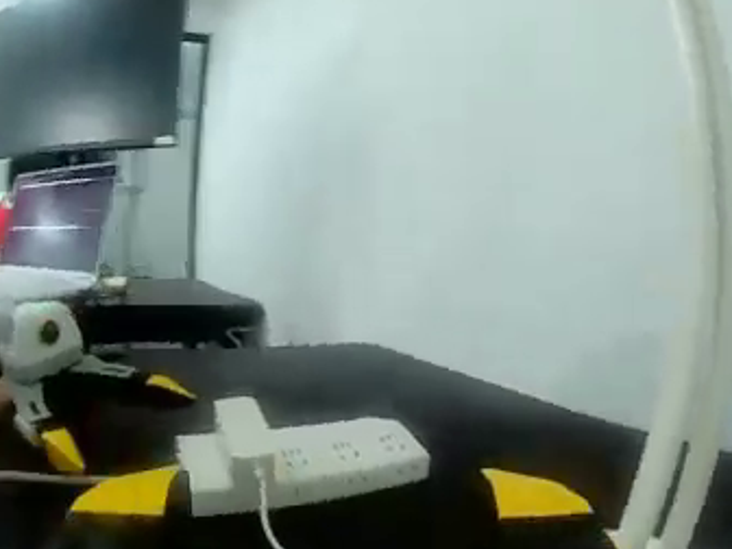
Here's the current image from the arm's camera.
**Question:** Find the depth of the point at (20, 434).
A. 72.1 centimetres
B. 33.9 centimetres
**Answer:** B

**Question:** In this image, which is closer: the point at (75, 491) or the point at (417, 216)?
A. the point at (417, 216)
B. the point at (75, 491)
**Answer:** B

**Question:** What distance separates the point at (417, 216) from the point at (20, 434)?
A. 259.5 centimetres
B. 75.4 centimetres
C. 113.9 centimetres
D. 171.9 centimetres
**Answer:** B

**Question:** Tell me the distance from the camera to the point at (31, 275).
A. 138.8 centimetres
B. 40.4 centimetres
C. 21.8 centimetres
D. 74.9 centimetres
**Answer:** D

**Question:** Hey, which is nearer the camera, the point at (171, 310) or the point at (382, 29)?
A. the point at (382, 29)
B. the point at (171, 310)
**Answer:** A

